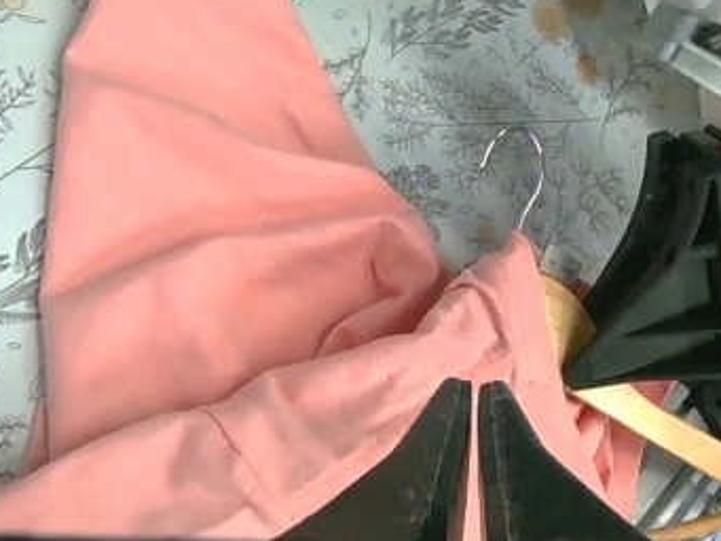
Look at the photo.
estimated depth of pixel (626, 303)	14.3 inches
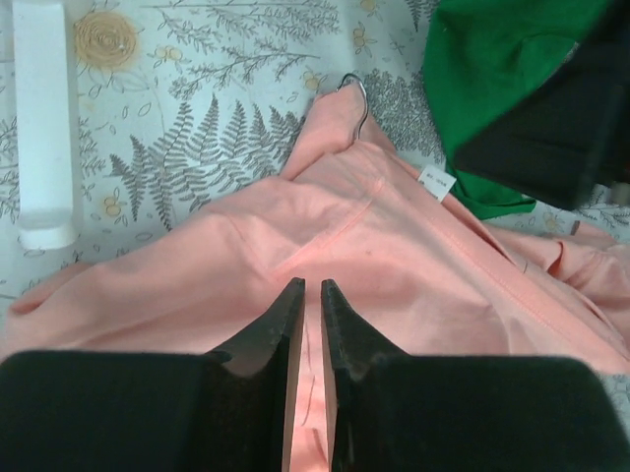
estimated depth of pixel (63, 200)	9.3 inches
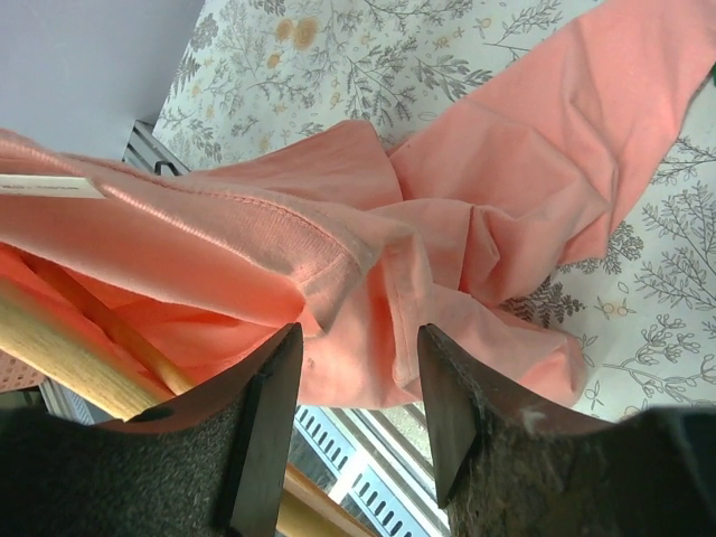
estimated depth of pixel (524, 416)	2.8 inches
